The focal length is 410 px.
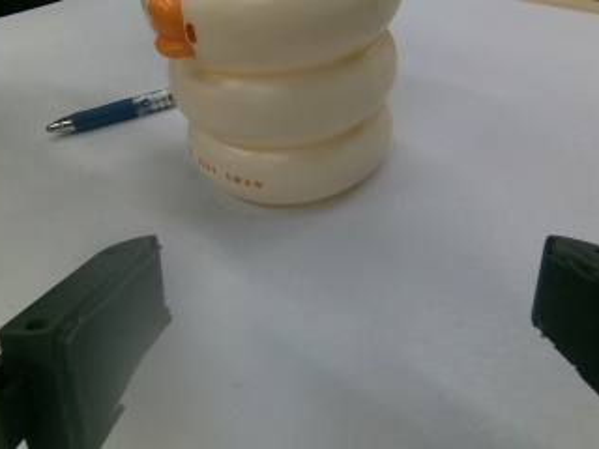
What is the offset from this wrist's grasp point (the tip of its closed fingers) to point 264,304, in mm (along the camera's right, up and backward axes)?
(-25, -22, -43)

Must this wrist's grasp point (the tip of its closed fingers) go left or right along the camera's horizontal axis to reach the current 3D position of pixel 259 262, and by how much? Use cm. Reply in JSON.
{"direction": "left", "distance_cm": 2.8}

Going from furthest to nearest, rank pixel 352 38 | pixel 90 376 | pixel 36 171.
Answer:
pixel 36 171
pixel 352 38
pixel 90 376

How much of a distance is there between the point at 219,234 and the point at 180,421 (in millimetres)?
80

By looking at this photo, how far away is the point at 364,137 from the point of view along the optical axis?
177 mm

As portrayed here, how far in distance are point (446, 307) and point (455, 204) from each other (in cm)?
5.6

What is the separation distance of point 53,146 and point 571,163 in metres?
0.289

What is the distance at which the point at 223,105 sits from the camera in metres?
0.153

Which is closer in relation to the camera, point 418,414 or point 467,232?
point 418,414

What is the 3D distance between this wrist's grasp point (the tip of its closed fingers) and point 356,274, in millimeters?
51

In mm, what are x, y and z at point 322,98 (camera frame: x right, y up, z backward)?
(9, 47, -151)

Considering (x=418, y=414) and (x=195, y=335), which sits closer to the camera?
(x=418, y=414)

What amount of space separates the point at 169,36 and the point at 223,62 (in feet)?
0.065

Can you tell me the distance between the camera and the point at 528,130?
219mm

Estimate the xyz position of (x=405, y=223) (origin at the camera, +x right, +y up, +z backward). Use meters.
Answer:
(0.047, 0.000, -0.178)

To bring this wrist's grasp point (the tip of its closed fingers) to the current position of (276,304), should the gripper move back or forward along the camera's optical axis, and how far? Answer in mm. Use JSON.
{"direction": "forward", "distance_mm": 42}

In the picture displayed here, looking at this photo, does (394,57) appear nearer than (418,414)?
No

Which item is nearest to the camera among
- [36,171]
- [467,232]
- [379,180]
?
[467,232]

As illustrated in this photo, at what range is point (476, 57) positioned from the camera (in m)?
0.285

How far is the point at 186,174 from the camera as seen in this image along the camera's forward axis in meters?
0.216

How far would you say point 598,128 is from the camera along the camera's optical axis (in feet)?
0.703

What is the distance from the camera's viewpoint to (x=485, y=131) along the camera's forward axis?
22.0 cm

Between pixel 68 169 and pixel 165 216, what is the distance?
0.079 metres

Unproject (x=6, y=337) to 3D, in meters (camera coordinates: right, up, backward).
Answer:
(-0.041, -0.016, -0.058)

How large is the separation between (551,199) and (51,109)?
31.0 centimetres

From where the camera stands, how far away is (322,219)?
184 millimetres

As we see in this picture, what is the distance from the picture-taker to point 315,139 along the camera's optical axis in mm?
162
